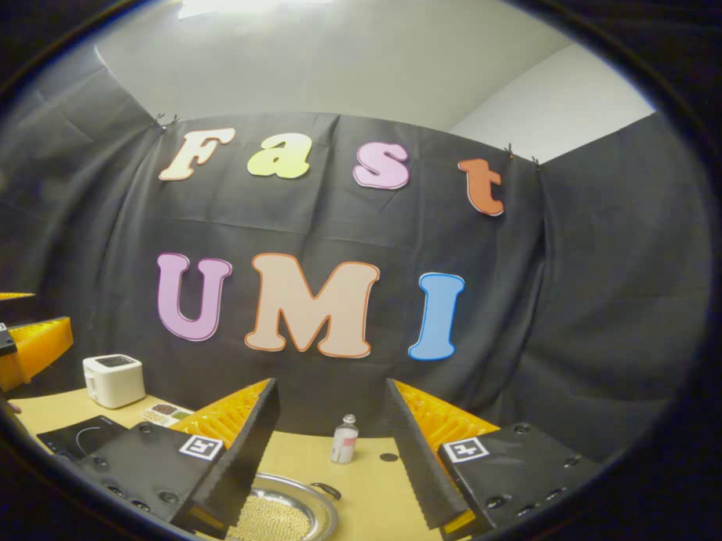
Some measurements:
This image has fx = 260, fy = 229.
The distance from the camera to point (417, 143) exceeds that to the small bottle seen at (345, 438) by 400 millimeters.
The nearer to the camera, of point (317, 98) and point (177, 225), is point (177, 225).
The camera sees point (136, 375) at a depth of 503 millimeters.
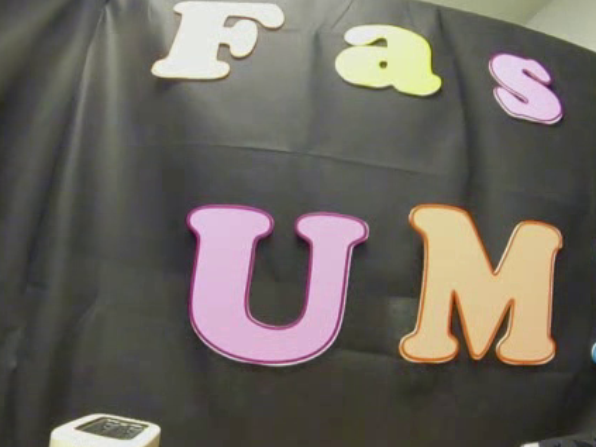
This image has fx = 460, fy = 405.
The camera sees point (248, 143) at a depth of 889 millimeters.
